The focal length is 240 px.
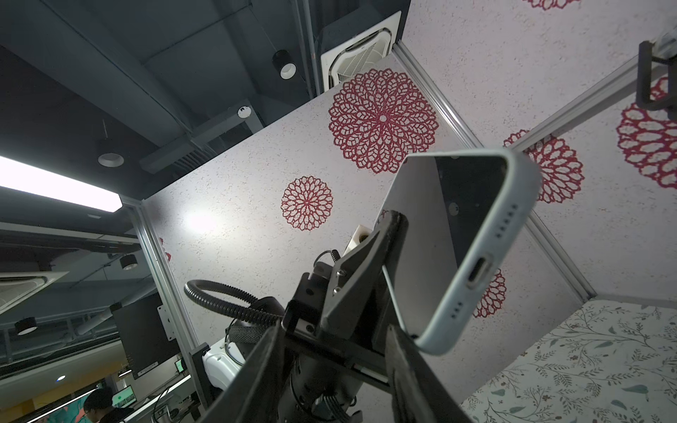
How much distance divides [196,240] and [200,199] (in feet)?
0.416

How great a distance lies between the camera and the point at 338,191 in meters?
0.778

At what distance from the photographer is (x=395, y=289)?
0.120 m

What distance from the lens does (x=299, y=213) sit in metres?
0.764

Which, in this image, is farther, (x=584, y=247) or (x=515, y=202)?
(x=584, y=247)

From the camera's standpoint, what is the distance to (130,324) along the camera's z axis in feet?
2.422

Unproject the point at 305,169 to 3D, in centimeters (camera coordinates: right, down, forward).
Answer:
(-10.4, -11.5, 79.7)

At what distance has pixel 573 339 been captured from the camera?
1.786 feet

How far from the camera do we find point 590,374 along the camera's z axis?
17.84 inches

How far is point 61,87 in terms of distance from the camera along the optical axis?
1854 mm

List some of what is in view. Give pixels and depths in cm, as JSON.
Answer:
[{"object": "pale blue-grey phone case", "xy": [494, 249], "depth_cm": 7.2}]

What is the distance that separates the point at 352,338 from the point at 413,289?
7.4 centimetres

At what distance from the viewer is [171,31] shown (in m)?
2.213

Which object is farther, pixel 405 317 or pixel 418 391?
pixel 405 317

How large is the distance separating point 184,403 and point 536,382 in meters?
0.994

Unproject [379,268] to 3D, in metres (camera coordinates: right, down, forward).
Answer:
(0.027, 0.038, 0.152)

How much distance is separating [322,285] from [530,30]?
0.662 meters

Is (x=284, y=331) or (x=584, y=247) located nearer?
(x=284, y=331)
